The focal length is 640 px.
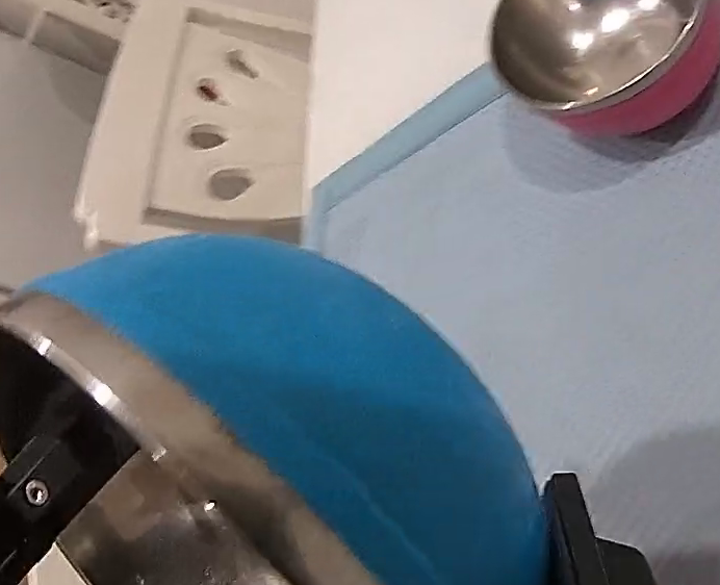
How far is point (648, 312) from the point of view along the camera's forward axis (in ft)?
0.914

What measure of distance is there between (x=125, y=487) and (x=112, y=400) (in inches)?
3.00

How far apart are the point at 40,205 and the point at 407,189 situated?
77.8 centimetres

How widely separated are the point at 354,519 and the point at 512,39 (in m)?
0.301

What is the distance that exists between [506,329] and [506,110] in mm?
141

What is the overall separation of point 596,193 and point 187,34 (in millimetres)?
547

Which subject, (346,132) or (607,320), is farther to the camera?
(346,132)

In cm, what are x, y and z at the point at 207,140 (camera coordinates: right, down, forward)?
(-16.0, -15.6, 63.8)

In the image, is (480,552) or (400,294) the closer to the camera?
(480,552)

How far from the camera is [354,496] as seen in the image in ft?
0.239

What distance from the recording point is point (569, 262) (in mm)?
320

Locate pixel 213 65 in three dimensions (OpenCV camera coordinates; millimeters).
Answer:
(-171, -254, 682)

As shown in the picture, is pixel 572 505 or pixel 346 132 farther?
pixel 346 132

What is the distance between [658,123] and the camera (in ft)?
0.907

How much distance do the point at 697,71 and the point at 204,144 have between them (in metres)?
0.496

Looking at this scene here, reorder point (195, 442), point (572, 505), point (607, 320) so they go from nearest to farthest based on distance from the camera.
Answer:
point (195, 442), point (572, 505), point (607, 320)

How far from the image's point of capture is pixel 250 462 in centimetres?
7.0

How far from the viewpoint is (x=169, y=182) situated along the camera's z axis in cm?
58.6

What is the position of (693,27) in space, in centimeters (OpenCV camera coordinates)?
(13.7, -11.6, 23.1)

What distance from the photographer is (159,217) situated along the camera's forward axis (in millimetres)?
562

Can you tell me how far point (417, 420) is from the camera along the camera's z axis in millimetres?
87

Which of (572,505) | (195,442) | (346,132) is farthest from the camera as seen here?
(346,132)

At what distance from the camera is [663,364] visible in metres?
0.266
